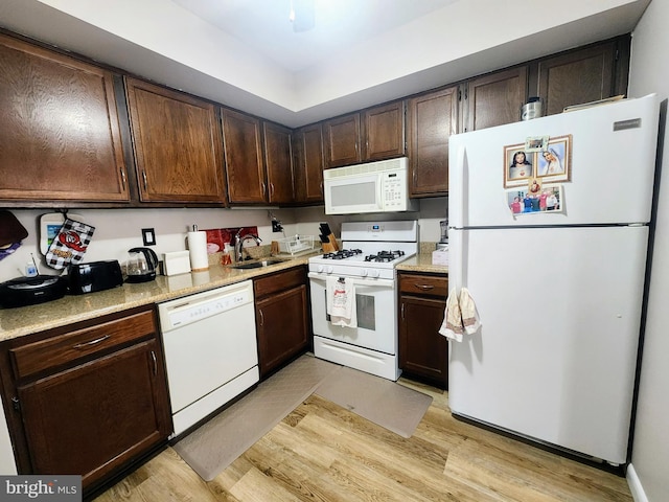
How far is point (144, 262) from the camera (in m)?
1.794
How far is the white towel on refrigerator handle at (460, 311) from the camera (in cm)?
149.9
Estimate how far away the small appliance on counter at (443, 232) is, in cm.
234.0
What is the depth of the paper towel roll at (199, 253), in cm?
208.0
